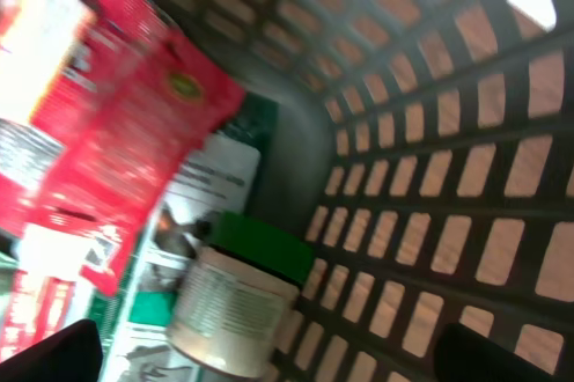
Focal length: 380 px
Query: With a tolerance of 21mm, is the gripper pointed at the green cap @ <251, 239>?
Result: no
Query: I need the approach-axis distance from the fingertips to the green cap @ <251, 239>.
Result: 11.7cm.
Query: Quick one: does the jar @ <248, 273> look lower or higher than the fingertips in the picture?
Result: Higher.
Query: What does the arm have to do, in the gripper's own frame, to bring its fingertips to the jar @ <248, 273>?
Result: Left by 0.9cm / down by 5.3cm / forward by 10.1cm.
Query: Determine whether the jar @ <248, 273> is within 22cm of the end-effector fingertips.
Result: yes
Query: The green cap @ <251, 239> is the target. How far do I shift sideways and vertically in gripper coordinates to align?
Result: Left by 0.7cm / down by 3.9cm.
